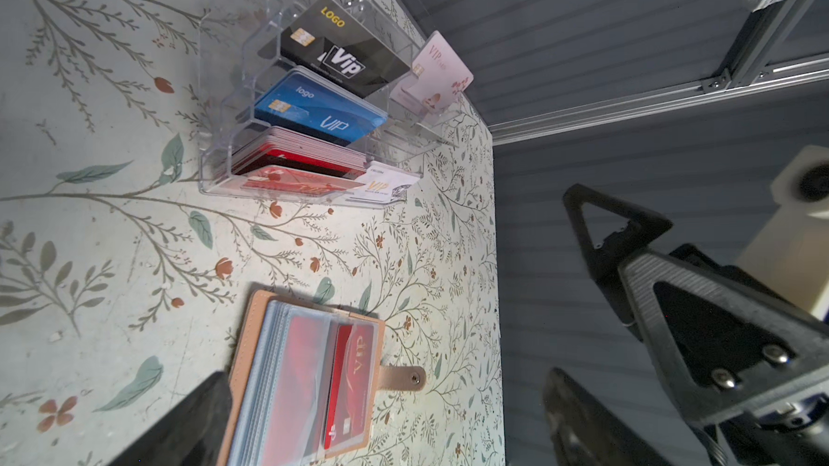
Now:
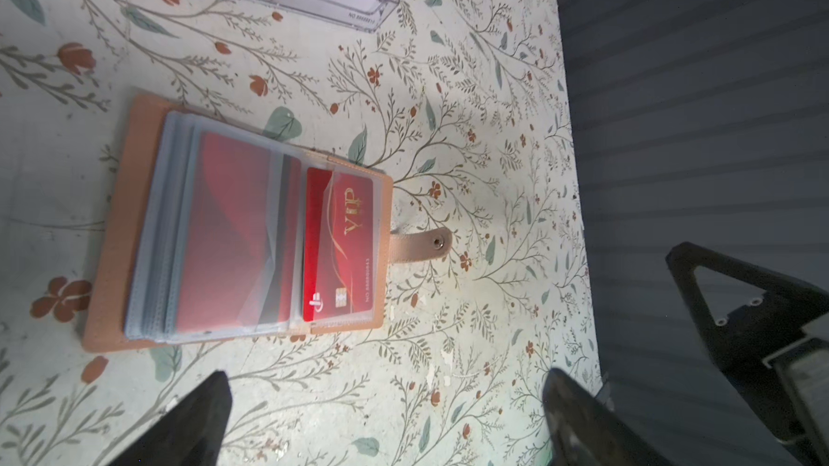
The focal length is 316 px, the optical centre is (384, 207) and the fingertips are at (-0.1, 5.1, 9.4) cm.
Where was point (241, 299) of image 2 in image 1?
[296, 439]
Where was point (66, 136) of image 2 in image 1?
[211, 326]
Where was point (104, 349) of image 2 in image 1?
out of view
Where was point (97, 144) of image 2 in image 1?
[224, 328]
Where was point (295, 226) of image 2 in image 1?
[327, 373]
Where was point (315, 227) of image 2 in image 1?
[338, 371]
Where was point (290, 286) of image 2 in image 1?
[321, 423]
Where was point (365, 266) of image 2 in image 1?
[363, 397]
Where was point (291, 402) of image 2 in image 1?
out of view
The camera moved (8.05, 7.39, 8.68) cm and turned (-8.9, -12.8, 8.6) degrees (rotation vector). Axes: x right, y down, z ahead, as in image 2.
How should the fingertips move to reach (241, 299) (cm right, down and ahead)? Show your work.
Match in image 1: (296, 439)
Lens distortion: small
With the camera's turn undone = (296, 439) rotated by (8.9, 12.8, -8.6) degrees = (401, 371)
Parallax in x = 401 − 241 = 160 px
Pixels from centre = 401 − 384 = 17 px
Depth = (focal length × move right − pixels from centre × move ahead) ÷ parallax = (316 × 8.05 − 17 × 8.68) ÷ 160 = (2543.8 − 147.56) ÷ 160 = 2396.24 ÷ 160 = 15.0 cm
Right of the camera ≈ -6.8 cm
Down from the camera ≈ 4.1 cm
Offset = (right, down, depth) − fingertips = (-6.8, 4.1, 15.0) − (-0.1, 5.1, 9.4) = (-6.7, -1.0, 5.6) cm
Would the fingertips close on that exact spot? no
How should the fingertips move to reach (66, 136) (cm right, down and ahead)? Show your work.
Match in image 1: (211, 326)
Lens distortion: small
With the camera's turn undone = (211, 326) rotated by (8.9, 12.8, -8.6) degrees = (313, 282)
Parallax in x = 313 − 66 = 247 px
Pixels from centre = 313 − 384 = -71 px
Depth = (focal length × move right − pixels from centre × move ahead) ÷ parallax = (316 × 8.05 − (-71) × 8.68) ÷ 247 = (2543.8 − (-616.28)) ÷ 247 = 3160.08 ÷ 247 = 12.8 cm
Right of the camera ≈ -12.9 cm
Down from the camera ≈ -2.7 cm
Offset = (right, down, depth) − fingertips = (-12.9, -2.7, 12.8) − (-0.1, 5.1, 9.4) = (-12.8, -7.8, 3.4) cm
Would the fingertips close on that exact spot? no
